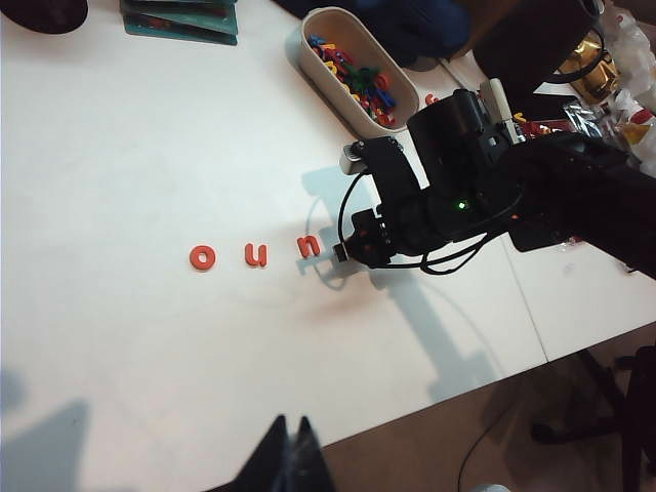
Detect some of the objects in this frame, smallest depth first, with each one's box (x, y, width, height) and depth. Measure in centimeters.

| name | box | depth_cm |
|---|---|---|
| red letter o | [190, 245, 25, 26] | 46.0 |
| red letter n | [245, 243, 23, 25] | 49.2 |
| red letter n | [297, 236, 24, 22] | 52.4 |
| beige plastic container | [299, 7, 120, 131] | 63.6 |
| clear plastic bag | [601, 0, 55, 112] | 96.2 |
| black chair | [531, 346, 125, 146] | 137.5 |

